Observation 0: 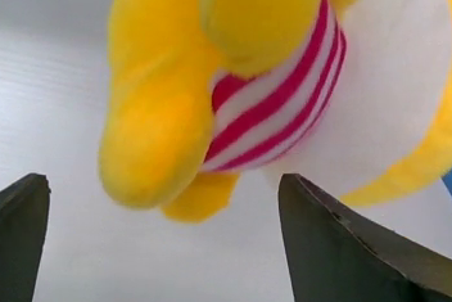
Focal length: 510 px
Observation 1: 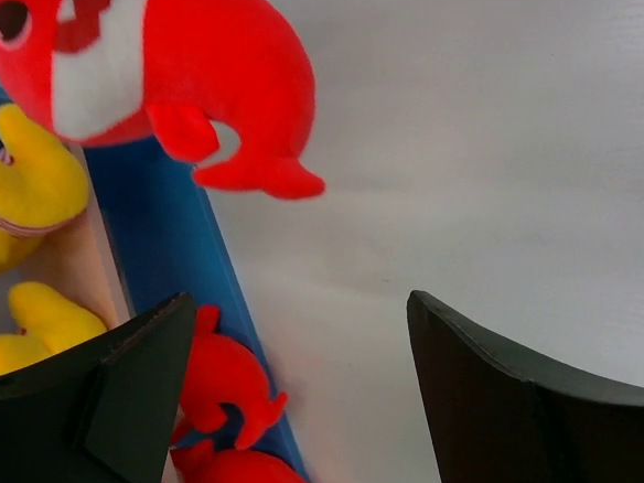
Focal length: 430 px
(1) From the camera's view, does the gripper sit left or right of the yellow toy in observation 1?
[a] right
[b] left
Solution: a
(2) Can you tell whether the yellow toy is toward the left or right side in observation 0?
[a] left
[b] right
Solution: b
